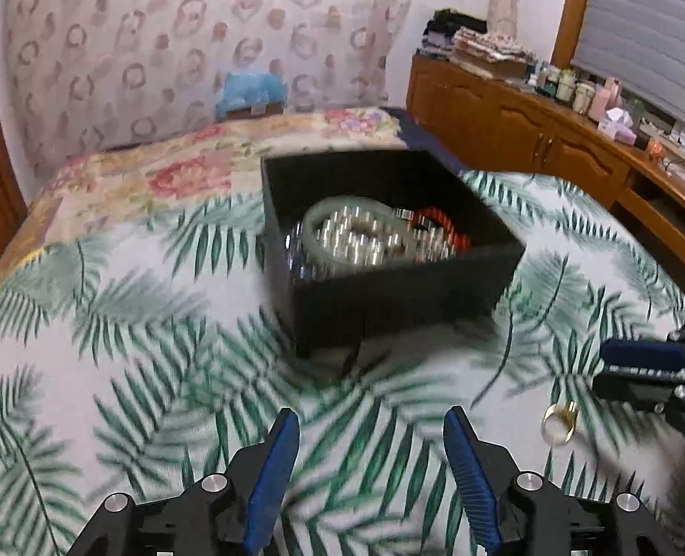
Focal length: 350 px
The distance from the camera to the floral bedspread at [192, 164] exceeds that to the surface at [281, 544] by 0.883 m.
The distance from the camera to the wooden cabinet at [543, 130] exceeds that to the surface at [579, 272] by 0.931 m.
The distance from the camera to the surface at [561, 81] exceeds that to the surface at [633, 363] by 1.137 m.
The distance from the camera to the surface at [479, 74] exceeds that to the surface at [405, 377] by 1.264 m.
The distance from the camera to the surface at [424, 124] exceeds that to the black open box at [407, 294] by 1.812 m.
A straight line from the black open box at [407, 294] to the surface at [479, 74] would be 1.763 m long.
